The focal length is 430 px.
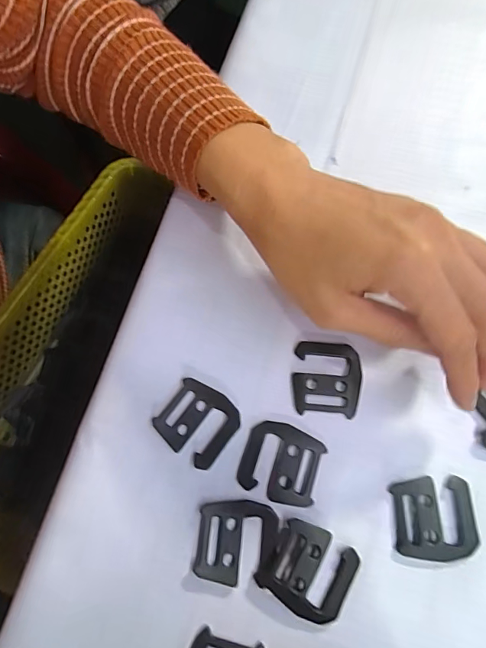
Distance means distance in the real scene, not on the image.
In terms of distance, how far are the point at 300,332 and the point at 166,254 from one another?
9.4 centimetres

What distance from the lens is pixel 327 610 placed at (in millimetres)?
206

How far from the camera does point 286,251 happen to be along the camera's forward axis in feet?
0.60

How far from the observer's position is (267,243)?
19.1 cm

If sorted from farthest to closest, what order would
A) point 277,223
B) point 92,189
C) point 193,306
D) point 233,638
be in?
point 92,189 > point 193,306 > point 233,638 > point 277,223

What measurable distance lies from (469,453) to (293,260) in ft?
0.45

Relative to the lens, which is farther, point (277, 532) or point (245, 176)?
point (277, 532)

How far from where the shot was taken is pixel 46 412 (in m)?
0.41

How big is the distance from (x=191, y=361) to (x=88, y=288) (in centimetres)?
23.7

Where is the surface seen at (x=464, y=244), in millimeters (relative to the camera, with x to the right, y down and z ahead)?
(93, -34, 175)

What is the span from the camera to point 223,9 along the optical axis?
535 millimetres

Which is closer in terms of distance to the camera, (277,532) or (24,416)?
(277,532)

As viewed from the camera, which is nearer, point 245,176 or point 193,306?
point 245,176

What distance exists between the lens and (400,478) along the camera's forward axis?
0.22 meters

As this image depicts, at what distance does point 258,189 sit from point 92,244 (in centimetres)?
28.6

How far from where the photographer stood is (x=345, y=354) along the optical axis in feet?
0.77

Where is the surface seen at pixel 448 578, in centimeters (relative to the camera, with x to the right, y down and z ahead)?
(9.7, 11.9, 20.9)

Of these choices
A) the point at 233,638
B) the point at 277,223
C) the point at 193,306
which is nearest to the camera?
the point at 277,223

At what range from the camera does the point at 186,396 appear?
0.23m

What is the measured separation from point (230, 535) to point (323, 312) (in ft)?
0.39

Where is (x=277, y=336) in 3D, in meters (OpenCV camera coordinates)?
(0.020, 0.006, 0.242)

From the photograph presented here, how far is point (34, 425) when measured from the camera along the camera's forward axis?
1.334 feet

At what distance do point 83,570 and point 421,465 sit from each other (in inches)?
6.89
